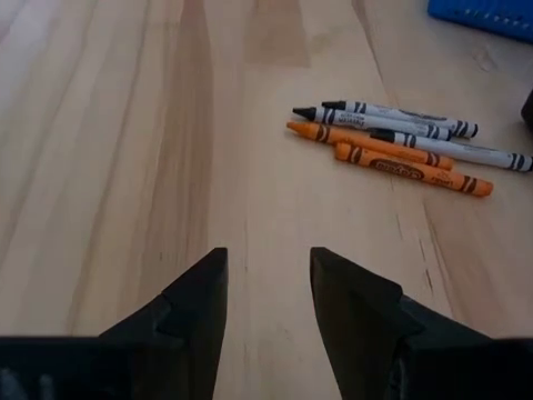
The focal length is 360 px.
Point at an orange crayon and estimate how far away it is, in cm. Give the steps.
Pixel: (469, 185)
Edges: (336, 149), (491, 191)
Apparent span = √((491 - 336)² + (191 - 149)²) = 161 px
True span ≈ 8.3 cm
Distance = focal length × true span / apparent span = 360 × 8.3 / 161 = 18.6 cm
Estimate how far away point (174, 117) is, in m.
0.209
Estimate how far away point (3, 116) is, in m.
0.201
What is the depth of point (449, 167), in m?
0.194
